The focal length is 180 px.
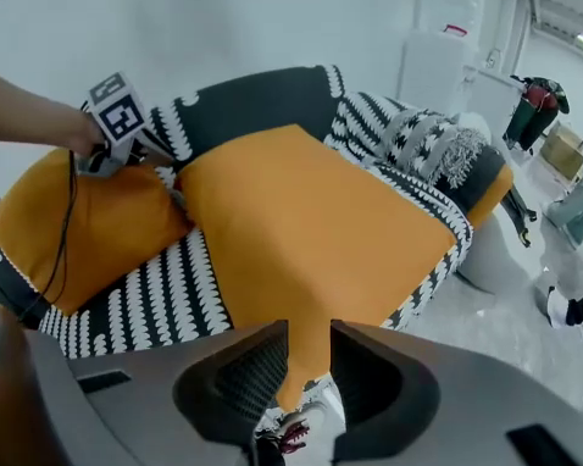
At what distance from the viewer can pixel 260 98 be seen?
44.7 cm

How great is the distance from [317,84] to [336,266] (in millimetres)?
587

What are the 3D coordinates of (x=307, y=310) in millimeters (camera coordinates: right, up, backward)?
(18, -86, -195)

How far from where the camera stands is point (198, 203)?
31.5 cm

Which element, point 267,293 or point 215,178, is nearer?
point 267,293

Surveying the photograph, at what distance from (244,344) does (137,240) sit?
437 mm

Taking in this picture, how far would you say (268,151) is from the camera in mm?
336

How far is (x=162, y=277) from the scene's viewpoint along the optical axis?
1.221 ft

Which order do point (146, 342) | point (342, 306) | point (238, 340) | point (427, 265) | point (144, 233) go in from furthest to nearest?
1. point (144, 233)
2. point (146, 342)
3. point (427, 265)
4. point (342, 306)
5. point (238, 340)

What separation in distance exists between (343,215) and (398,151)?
36.0 cm

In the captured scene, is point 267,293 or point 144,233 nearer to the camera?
point 267,293

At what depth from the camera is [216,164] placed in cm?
33.3

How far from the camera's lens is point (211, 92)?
0.395 m

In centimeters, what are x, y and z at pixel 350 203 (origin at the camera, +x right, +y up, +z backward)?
(8.7, 4.4, -26.1)

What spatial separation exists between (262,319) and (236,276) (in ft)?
0.231

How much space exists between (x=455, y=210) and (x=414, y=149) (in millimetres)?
191

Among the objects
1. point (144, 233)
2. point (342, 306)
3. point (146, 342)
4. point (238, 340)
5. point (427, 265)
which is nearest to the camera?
point (238, 340)

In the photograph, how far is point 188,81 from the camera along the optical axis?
372 mm

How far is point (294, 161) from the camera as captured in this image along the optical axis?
1.032 ft

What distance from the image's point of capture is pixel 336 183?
0.283 metres

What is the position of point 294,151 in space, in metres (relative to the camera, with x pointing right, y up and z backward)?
(0.005, 0.155, -0.335)

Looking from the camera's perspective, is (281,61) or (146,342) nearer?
(146,342)

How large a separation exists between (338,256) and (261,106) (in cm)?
47.5
